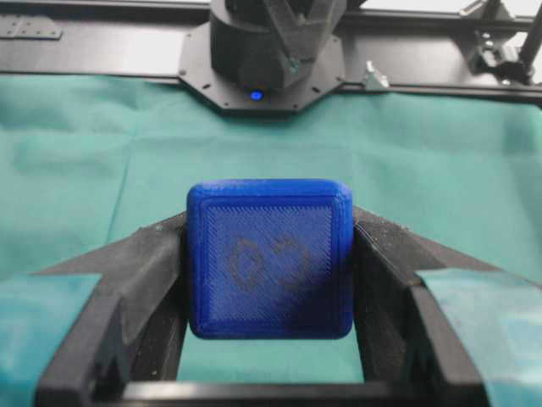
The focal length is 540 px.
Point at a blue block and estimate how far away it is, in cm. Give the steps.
Location: (247, 287)
Edges: (190, 259), (348, 259)
Span in the image = 348 - 190 = 158 px
Physical span ≈ 4.2 cm
Depth = focal length × physical span / span in the image = 540 × 4.2 / 158 = 14.4 cm
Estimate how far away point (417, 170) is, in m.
0.572
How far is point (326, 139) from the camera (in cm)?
59.5
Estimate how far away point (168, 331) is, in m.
0.134
